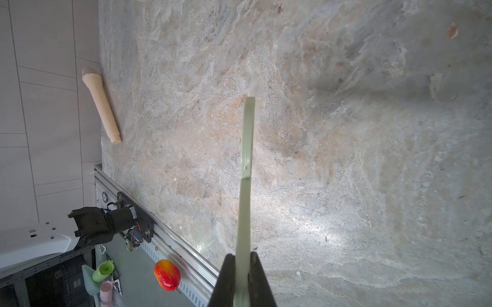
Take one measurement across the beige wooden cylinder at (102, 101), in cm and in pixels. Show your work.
Actual size ≈ 23.5 cm
Edges: (87, 68), (120, 142)
Size in pixels = √((120 − 87)² + (142 − 68)²) = 81 px
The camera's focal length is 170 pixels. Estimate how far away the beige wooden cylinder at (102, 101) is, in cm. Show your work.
Depth = focal length × actual size / size in pixels = 170 × 23.5 / 81 = 49.3 cm
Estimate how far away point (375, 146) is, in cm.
19.4
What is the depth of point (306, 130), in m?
0.233
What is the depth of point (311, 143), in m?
0.231
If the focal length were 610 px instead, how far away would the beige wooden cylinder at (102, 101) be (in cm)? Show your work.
Depth = focal length × actual size / size in pixels = 610 × 23.5 / 81 = 177.0 cm
